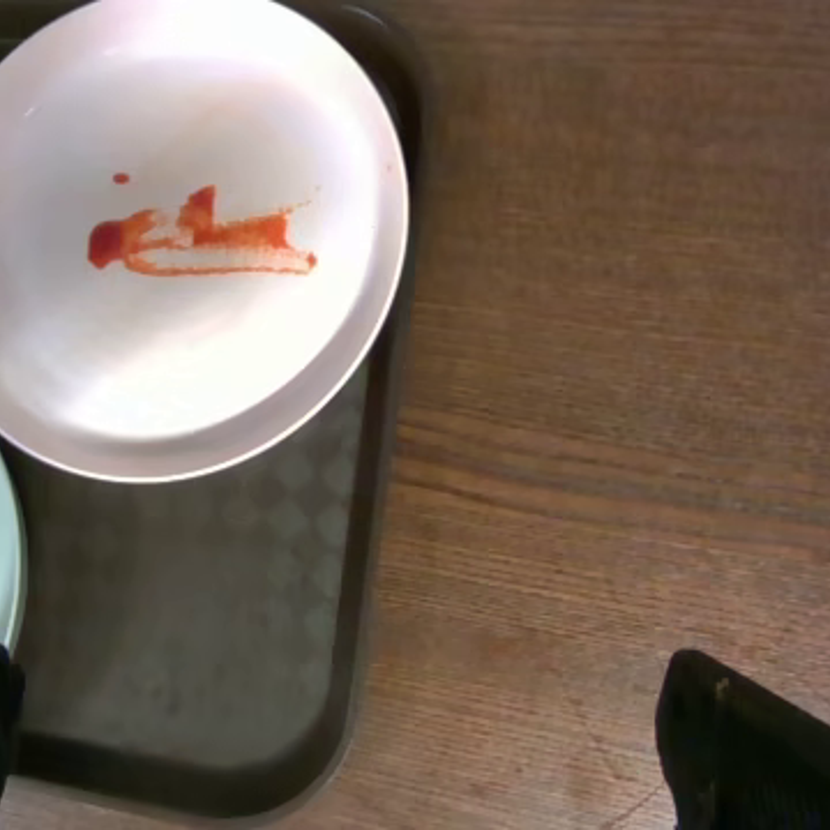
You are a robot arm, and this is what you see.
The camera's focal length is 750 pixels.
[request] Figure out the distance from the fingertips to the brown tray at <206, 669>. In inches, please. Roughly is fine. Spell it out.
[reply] eight inches
